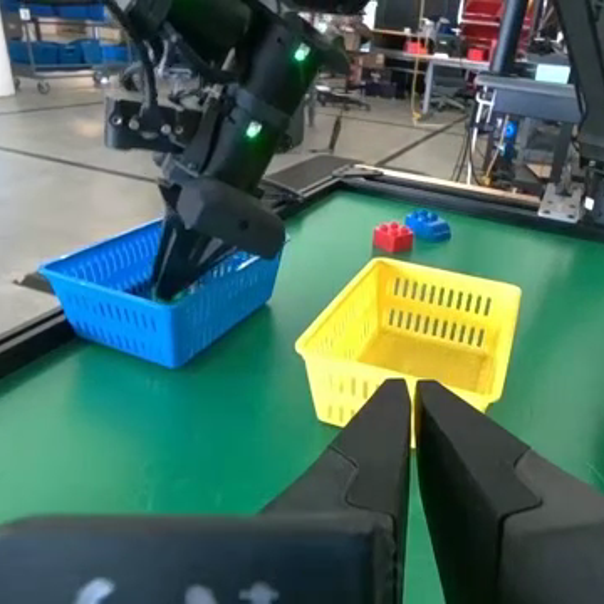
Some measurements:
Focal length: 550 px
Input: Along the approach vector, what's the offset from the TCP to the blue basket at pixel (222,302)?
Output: about 0.292 meters
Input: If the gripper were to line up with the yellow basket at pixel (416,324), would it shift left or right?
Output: right
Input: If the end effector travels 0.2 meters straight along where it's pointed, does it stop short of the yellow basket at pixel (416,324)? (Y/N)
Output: Y
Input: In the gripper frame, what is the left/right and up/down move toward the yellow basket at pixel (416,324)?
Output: 0.032 meters right / 0.111 meters down
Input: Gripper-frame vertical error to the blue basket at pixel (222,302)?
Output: 0.081 meters down
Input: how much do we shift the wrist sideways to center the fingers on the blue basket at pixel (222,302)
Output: 0.119 meters left
